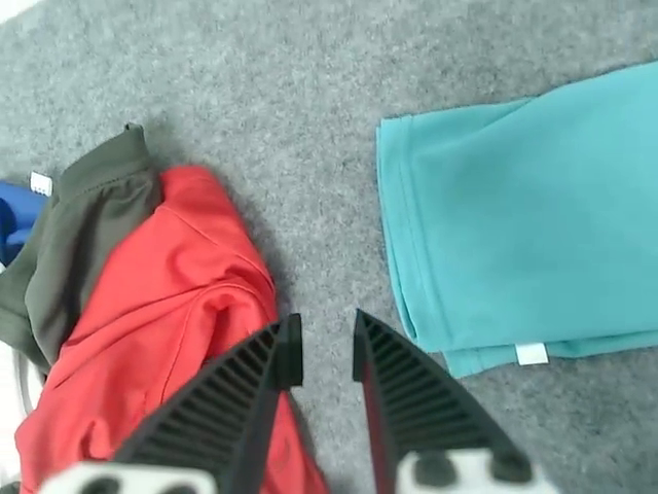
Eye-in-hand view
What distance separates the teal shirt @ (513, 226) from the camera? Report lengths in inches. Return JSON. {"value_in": 10.2}
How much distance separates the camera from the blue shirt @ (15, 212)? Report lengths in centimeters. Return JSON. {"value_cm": 32.6}
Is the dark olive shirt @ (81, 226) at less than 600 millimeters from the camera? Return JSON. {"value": true}
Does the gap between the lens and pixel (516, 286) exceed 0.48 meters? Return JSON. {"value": false}
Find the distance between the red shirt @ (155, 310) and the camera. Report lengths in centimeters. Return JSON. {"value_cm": 25.3}
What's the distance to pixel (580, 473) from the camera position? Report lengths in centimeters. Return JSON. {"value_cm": 23.7}
